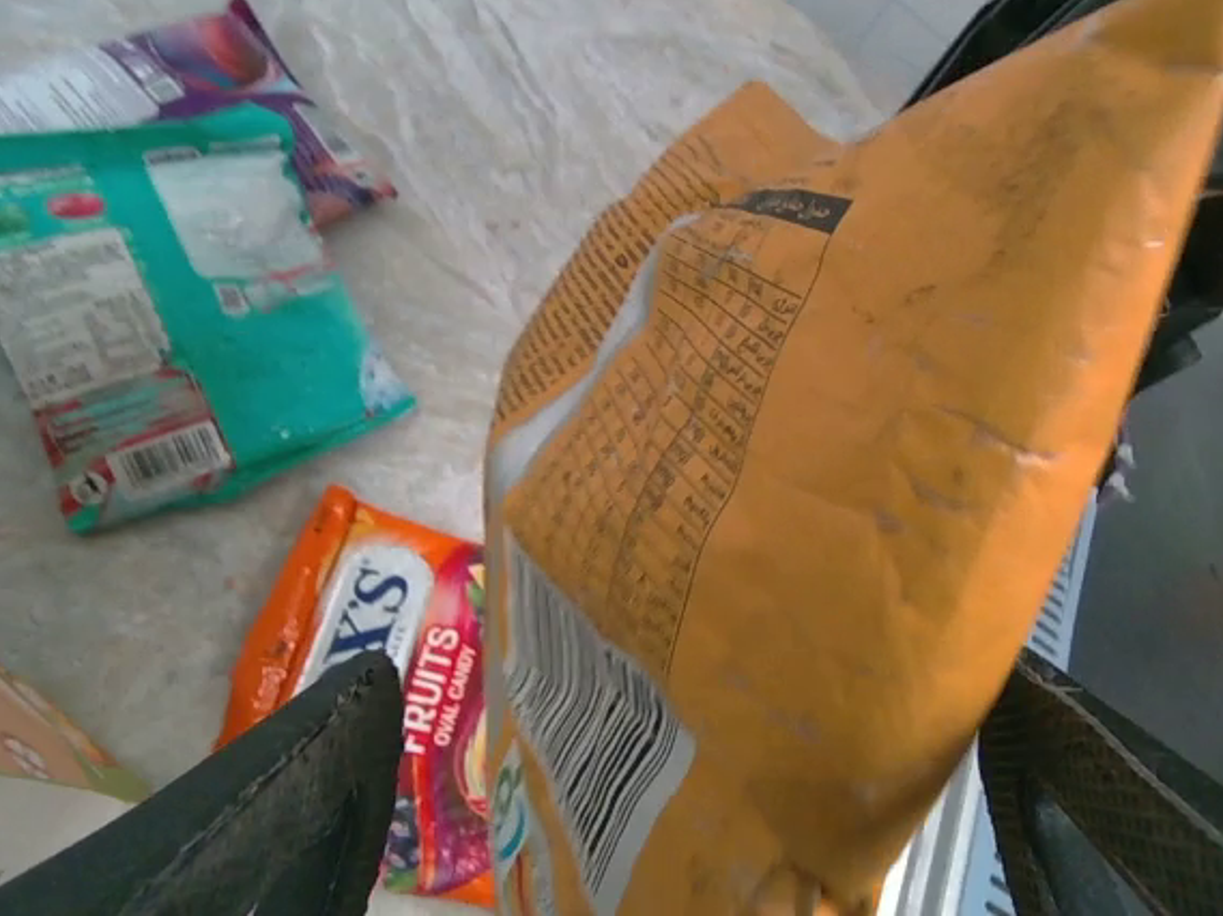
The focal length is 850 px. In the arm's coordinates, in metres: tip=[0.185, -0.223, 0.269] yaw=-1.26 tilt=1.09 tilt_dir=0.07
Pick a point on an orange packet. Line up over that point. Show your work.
Orange packet: at (856, 444)
Where the gripper would land: (692, 694)
Gap right in the image ~ -0.004 m
Gap up in the image ~ 0.011 m
Image right, in the arm's axes = (cos(yaw), sin(yaw)) = (cos(-1.26), sin(-1.26)) = (0.306, -0.952)
Image up, in the arm's axes = (-sin(yaw), cos(yaw)) = (0.952, 0.306)
Move = gap right * image right + gap up * image up = -0.004 * (0.306, -0.952) + 0.011 * (0.952, 0.306) = (0.009, 0.007) m
Target = tip + move = (0.185, -0.223) + (0.009, 0.007) = (0.194, -0.216) m
Distance to move = sqrt(0.009**2 + 0.007**2) = 0.011 m
Lined up already (within 0.02 m)? 0.011 < 0.02, so yes
